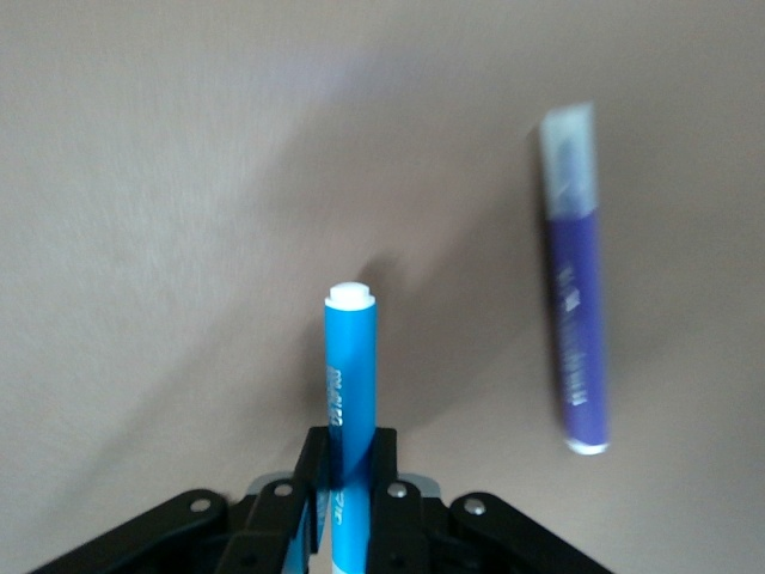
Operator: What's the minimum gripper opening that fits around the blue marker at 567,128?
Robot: about 1.6 centimeters
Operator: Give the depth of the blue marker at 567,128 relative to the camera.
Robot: about 15.9 centimeters
